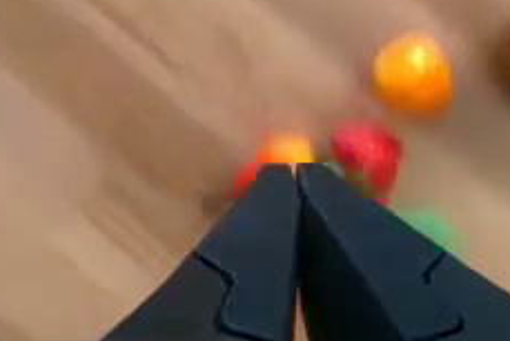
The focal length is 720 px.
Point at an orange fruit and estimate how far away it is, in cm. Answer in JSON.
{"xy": [410, 63], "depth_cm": 28.9}
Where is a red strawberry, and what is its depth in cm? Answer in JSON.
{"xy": [366, 150], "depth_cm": 28.4}
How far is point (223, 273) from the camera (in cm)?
7.0
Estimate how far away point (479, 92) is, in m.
0.315
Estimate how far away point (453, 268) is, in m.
0.070
